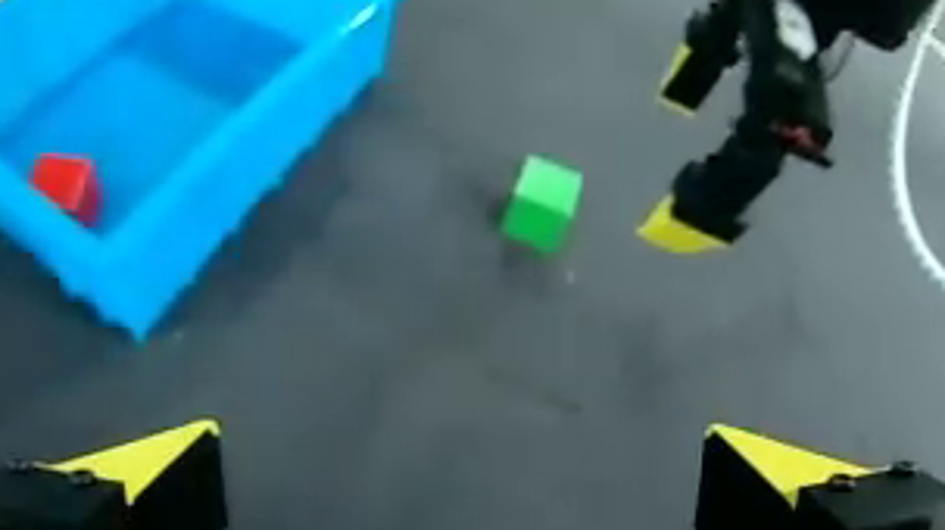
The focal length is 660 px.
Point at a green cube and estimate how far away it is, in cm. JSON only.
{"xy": [541, 210], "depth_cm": 31.8}
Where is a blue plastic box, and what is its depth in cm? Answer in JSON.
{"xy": [201, 38], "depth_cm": 37.8}
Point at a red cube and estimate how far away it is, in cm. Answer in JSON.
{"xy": [70, 179], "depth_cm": 25.5}
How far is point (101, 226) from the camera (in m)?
0.280
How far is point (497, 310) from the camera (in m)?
0.303
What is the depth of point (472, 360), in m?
0.283
